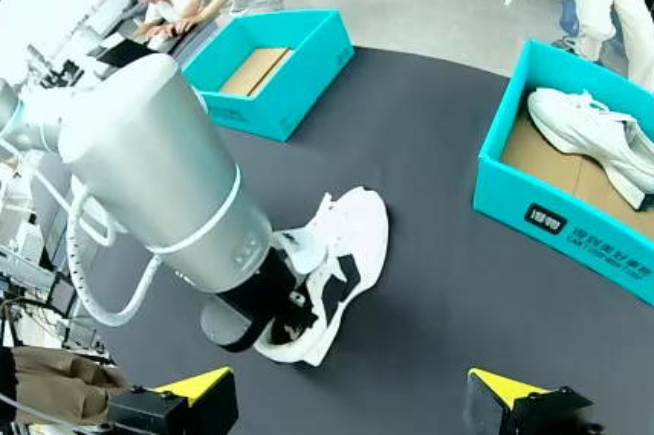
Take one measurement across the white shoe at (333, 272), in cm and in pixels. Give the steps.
Real span ~ 27.2 cm
Endpoints: (295, 362), (368, 191)
Apparent span = sqrt((368 - 295)**2 + (362 - 191)**2) = 186 px
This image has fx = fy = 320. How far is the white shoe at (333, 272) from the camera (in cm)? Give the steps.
Depth = focal length * real span / apparent span = 320 * 27.2 / 186 = 46.8 cm
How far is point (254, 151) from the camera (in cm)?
65.2
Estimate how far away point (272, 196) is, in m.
0.60
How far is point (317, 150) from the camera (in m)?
0.60
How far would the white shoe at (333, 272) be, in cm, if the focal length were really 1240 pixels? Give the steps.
Depth = focal length * real span / apparent span = 1240 * 27.2 / 186 = 181.3 cm
